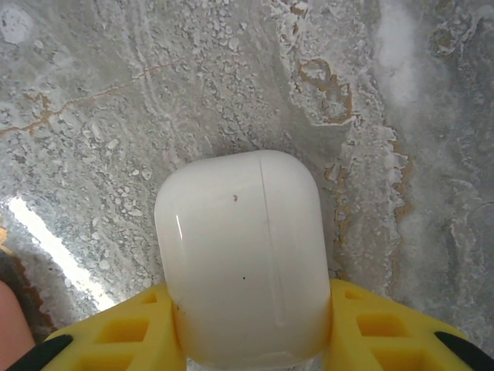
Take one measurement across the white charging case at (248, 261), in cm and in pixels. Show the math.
Physical size ≈ 4.2 cm
Opposite edges: (165, 275), (324, 250)
Size in the image = √((324 - 165)² + (275 - 250)²) = 161 px
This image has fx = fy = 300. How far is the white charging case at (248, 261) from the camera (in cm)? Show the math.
Depth = focal length × physical size / size in the image = 300 × 4.2 / 161 = 7.8 cm
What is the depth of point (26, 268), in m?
0.095
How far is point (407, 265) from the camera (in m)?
0.096
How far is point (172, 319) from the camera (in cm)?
7.0
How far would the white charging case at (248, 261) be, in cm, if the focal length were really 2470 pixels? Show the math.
Depth = focal length × physical size / size in the image = 2470 × 4.2 / 161 = 64.4 cm
